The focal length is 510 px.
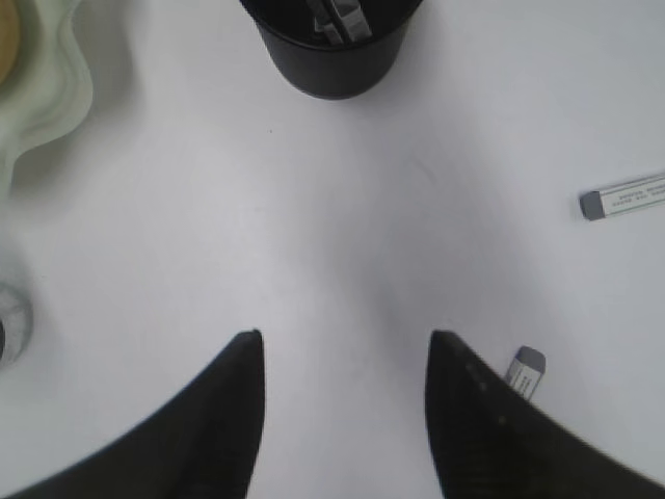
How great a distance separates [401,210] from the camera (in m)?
0.300

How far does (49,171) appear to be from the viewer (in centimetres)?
29.8

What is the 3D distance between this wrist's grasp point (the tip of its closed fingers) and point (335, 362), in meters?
0.192

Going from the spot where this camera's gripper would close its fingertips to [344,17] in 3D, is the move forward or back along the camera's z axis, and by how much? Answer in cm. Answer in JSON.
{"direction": "forward", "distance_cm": 11.9}

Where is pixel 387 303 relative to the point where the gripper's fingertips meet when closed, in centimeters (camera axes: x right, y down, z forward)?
(3.0, 1.0, 18.4)

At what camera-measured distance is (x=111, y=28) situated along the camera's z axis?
293 mm

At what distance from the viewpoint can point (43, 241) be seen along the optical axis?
0.301 metres

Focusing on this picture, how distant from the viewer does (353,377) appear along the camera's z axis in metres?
0.307

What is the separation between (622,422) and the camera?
12.18 inches

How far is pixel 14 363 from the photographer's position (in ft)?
0.993

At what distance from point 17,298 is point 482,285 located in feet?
0.897

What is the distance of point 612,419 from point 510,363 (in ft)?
0.232

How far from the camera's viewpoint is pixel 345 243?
0.302 m

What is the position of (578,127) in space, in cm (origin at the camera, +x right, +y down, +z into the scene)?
(14.1, -6.1, 29.7)

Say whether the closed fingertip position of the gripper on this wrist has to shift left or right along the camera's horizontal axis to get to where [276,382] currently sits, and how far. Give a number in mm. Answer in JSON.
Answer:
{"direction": "left", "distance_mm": 36}

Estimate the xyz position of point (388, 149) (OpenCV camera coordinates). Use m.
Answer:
(0.032, -0.049, 0.298)

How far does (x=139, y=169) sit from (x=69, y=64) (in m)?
0.064

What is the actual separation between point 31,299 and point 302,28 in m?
0.223

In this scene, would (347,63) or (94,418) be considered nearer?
(347,63)

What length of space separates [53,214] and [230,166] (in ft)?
0.348

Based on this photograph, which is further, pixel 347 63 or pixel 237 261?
pixel 237 261

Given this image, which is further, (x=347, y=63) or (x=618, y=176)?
(x=618, y=176)

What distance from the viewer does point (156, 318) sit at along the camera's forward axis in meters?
0.304

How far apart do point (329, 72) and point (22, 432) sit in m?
0.277

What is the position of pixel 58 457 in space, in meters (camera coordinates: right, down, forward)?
(-0.164, 0.135, 0.310)
